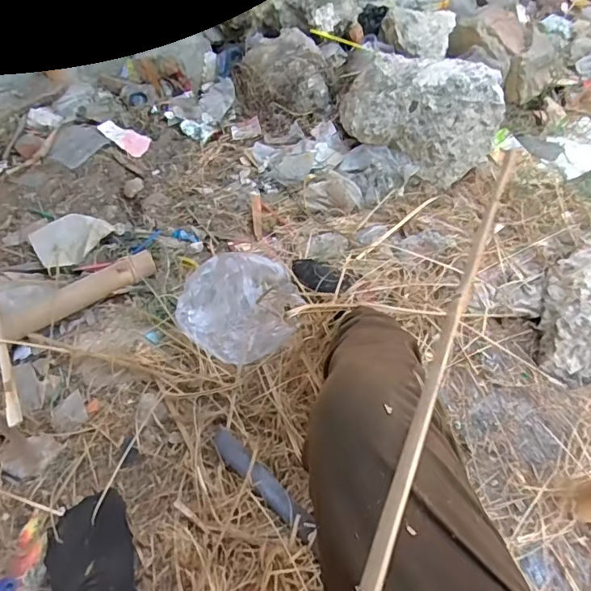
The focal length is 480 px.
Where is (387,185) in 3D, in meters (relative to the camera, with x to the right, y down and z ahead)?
(0.197, -0.237, 1.038)

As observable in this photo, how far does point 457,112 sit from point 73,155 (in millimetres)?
843

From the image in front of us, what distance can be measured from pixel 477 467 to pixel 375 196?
57.6 centimetres

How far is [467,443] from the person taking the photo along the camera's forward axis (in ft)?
2.450

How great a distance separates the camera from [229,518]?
2.057ft

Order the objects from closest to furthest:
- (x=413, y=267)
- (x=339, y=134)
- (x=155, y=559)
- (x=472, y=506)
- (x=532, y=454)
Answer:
1. (x=472, y=506)
2. (x=155, y=559)
3. (x=532, y=454)
4. (x=413, y=267)
5. (x=339, y=134)

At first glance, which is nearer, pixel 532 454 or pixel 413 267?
pixel 532 454

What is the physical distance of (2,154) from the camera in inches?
42.78

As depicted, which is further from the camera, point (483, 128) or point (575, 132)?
point (575, 132)

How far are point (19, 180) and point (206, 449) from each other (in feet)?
2.483

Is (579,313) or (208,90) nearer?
(579,313)

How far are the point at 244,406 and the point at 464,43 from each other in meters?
1.042

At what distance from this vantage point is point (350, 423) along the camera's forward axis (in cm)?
37.1

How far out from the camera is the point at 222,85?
1.241m

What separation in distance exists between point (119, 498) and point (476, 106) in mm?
930

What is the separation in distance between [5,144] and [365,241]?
0.846m

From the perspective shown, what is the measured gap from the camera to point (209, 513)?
2.141 ft

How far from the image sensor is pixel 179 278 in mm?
907

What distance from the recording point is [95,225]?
929 mm

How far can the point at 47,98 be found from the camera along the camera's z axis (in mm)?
1181

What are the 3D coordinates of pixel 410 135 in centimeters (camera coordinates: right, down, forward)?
(24.4, -34.0, 102.5)

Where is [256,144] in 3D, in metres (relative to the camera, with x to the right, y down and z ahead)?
(-0.092, -0.354, 1.136)

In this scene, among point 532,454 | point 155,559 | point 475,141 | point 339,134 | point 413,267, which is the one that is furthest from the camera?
point 339,134
